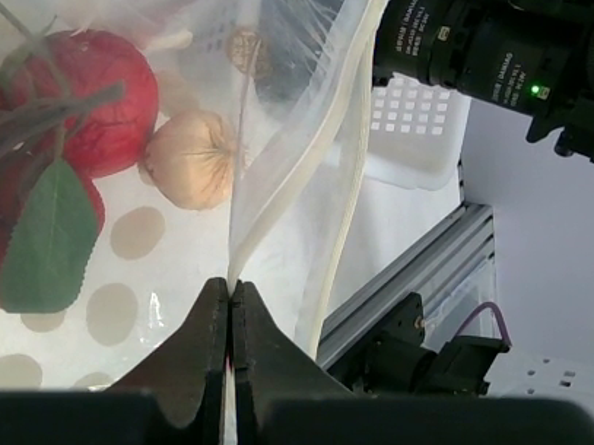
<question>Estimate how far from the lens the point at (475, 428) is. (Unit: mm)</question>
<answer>Close to 33 mm.</answer>
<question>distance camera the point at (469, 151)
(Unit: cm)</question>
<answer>About 80.0 cm.</answer>
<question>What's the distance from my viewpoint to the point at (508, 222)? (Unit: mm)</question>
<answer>Maybe 818 mm.</answer>
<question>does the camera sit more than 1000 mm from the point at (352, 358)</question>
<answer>no</answer>
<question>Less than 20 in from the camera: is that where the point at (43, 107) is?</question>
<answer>yes</answer>
